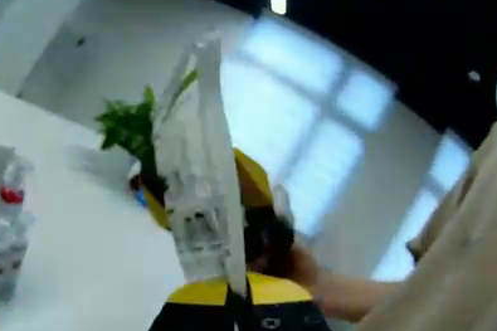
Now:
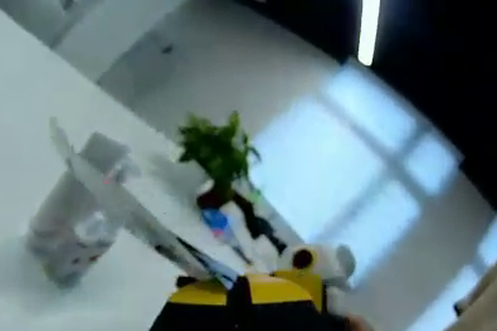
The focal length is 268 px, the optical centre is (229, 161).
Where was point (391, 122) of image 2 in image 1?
[317, 66]
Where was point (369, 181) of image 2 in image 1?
[304, 127]
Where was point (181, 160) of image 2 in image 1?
[103, 148]
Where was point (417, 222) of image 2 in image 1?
[360, 158]
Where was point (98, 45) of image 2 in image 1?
[12, 54]
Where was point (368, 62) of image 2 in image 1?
[282, 11]
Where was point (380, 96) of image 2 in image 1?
[300, 42]
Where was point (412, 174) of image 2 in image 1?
[347, 112]
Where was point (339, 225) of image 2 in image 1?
[281, 176]
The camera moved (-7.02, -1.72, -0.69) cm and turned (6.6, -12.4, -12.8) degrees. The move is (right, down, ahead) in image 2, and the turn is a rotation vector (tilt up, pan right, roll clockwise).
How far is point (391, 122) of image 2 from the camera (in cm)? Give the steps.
Same point in image 1: (317, 66)
Lens distortion: too large to triangulate
Depth by eye ≈ 223.4 cm
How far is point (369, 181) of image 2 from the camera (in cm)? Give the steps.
Same point in image 1: (304, 127)
Lens distortion: too large to triangulate
Depth by eye ≈ 216.2 cm
